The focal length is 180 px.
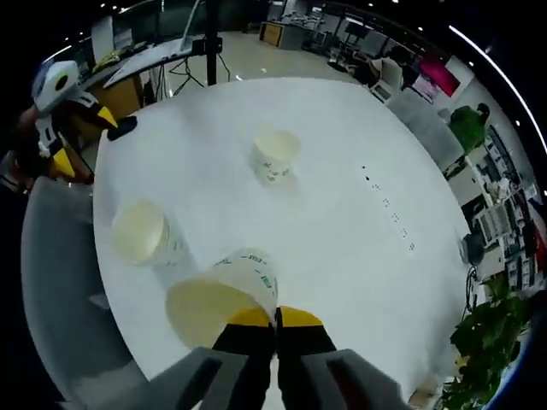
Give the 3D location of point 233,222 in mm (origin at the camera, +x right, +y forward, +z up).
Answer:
(-65, 280, -6)

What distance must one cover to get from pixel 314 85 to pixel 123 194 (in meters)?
0.729

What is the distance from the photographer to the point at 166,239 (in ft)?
0.532

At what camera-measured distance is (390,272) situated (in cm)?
30.2

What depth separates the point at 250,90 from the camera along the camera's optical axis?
0.451m

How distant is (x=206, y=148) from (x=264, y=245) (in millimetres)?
230

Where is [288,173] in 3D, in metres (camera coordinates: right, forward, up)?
(0.027, 0.339, 0.087)

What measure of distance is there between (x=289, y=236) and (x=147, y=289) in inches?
9.71

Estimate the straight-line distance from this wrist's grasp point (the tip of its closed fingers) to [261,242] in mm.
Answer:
153

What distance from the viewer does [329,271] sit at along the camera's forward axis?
0.279 metres

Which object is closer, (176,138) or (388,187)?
(176,138)

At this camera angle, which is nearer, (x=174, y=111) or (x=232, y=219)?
(x=232, y=219)

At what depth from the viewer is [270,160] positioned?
0.251m

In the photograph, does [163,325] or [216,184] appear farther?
[216,184]

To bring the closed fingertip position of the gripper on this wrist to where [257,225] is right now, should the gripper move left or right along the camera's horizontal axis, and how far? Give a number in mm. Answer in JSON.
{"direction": "left", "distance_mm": 39}

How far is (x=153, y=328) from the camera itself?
0.187 meters

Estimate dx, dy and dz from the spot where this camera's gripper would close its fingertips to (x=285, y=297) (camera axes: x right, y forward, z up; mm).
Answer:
(4, 122, -63)

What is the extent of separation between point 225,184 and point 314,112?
367mm

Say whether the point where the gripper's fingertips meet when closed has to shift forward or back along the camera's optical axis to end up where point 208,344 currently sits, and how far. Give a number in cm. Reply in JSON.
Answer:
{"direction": "back", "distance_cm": 4.3}

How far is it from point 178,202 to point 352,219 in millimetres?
323

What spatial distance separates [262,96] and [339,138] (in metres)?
0.258

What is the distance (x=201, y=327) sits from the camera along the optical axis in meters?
0.084

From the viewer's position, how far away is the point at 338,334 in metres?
0.238

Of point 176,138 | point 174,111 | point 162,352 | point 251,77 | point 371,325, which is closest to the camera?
point 162,352

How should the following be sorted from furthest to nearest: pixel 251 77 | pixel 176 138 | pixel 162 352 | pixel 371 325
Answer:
1. pixel 251 77
2. pixel 176 138
3. pixel 371 325
4. pixel 162 352

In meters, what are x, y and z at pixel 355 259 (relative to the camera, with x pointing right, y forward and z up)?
(0.146, 0.297, -0.074)

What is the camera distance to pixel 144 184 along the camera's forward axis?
0.272 metres
